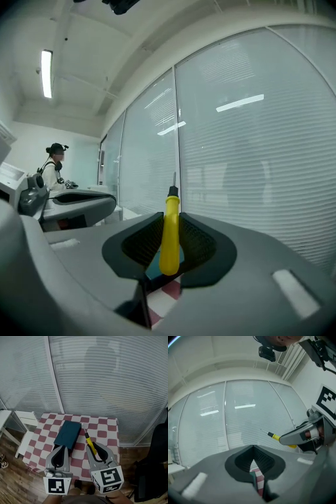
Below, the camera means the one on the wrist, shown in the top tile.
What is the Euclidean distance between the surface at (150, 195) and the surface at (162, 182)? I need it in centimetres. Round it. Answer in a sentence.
The distance from the surface at (150, 195) to the surface at (162, 182) is 19cm.

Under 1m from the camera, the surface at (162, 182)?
yes

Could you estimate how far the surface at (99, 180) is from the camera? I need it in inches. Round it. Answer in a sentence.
The range from the camera to the surface at (99, 180) is 104in.

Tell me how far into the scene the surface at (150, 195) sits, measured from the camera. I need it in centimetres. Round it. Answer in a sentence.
Along the camera's viewing axis, the surface at (150, 195) is 83cm out.

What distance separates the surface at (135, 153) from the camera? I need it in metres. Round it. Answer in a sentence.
From the viewpoint of this photo, the surface at (135, 153) is 1.07m away.

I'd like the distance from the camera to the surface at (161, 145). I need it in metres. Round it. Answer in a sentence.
The camera is separated from the surface at (161, 145) by 0.78m.

